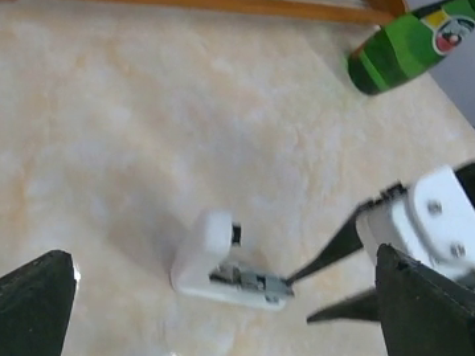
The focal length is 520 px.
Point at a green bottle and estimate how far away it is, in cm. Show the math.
Location: (431, 44)
Opposite edges: (421, 7), (449, 52)
Apparent size = sqrt((449 - 421)**2 + (52 - 7)**2) = 53 px
True size ~ 5.5 cm
Depth = focal length * true size / apparent size = 520 * 5.5 / 53 = 54.0 cm
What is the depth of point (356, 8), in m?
0.591
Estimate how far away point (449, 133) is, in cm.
69.5
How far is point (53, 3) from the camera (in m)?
0.408
